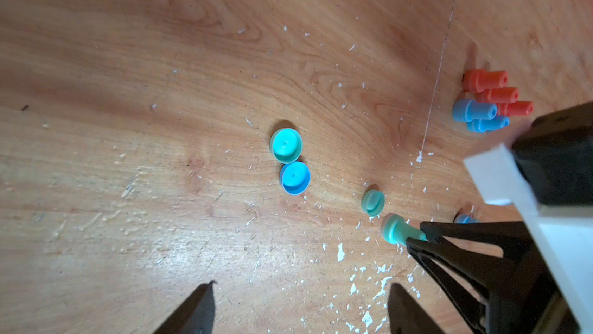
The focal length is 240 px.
how far left or right do the fingers have to go to be in line with the teal cap at (286, 139)
Answer in a sentence. The arm's lateral step to align the jaws with the teal cap at (286, 139) is 0.4 in to the left.
Looking through the gripper camera, what's the vertical distance between the gripper's aim line and the teal cap at (286, 139)? Answer in a sentence. The gripper's vertical error to the teal cap at (286, 139), expressed in its own frame, is 0.7 in up.
How far is the teal cap at (286, 139) in front of your fingers, counting only the direction they point? Answer in a sentence. The teal cap at (286, 139) lies ahead of the gripper tips, along the gripper axis, by 4.6 in.
Check whether the blue cap at (296, 175) sits less than 9 in away from the jaw tips. Yes or no? yes
